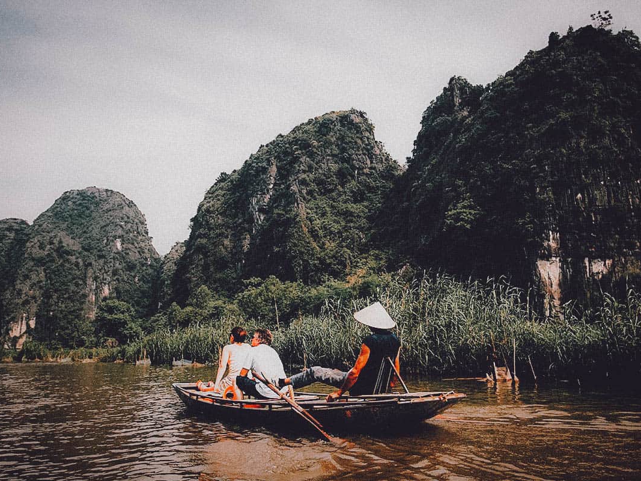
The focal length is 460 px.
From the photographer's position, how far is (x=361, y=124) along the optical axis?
59.2 meters

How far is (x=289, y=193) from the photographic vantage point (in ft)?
172

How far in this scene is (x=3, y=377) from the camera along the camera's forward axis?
20.7 m

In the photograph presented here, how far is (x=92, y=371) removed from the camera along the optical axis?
23.9m

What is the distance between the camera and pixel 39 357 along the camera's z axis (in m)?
38.3

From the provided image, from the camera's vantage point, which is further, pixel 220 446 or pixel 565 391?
pixel 565 391

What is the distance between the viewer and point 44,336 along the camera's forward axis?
6673 cm

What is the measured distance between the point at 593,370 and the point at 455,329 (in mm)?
3304

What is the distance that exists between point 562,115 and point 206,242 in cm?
4343

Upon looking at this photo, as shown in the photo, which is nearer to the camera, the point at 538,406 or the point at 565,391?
the point at 538,406

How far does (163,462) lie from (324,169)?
51.6 m

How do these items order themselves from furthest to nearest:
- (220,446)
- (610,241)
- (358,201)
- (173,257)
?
(173,257), (358,201), (610,241), (220,446)

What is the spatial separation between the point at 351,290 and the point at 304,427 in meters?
26.5

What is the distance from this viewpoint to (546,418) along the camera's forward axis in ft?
21.2

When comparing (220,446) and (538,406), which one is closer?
(220,446)

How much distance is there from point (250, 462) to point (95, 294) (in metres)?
83.9

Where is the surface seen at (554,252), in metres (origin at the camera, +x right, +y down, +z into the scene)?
(12.46, 0.65, 24.20)

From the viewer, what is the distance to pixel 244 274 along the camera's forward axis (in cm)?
5297

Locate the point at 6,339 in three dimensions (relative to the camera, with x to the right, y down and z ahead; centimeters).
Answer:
(-4456, 1404, 6581)

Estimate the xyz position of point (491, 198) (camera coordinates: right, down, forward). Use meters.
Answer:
(11.11, -2.75, 29.52)

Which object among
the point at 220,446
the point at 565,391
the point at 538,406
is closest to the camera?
the point at 220,446

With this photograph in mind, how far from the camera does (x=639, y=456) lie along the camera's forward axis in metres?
4.49

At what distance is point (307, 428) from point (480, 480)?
2747 mm
